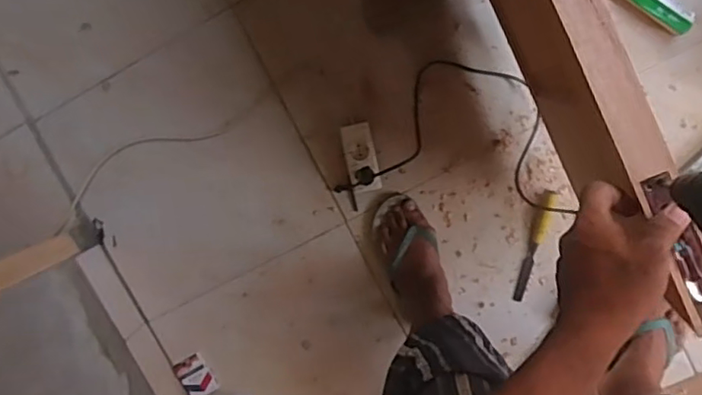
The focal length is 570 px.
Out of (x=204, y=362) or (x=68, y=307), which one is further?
(x=204, y=362)

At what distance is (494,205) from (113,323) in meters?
0.804

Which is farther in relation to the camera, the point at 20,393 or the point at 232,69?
the point at 232,69

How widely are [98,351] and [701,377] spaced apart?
1.254 m

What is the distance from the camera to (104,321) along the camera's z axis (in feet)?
3.639

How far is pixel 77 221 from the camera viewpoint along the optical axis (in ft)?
3.869

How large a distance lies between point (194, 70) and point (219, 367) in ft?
2.106

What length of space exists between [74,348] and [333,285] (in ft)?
1.678

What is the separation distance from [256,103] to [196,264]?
363mm

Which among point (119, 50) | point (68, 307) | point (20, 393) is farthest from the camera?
point (119, 50)

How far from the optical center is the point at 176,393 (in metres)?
1.214

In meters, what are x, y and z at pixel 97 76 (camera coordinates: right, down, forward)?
(-0.523, -0.250, 1.148)

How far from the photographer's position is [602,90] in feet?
1.580

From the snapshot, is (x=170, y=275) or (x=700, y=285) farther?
(x=170, y=275)

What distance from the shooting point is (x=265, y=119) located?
1149mm

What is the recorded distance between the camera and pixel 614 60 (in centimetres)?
47.7

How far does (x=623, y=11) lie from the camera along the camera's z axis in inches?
43.09

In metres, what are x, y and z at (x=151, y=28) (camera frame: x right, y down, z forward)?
(-0.404, -0.342, 1.130)

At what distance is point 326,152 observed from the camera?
1.162m

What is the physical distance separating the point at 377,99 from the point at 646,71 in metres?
0.519

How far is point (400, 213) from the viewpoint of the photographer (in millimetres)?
1151

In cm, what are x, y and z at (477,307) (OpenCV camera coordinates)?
(26.1, 22.8, 120.4)

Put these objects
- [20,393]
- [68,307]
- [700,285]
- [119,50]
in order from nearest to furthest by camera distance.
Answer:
[700,285]
[20,393]
[68,307]
[119,50]
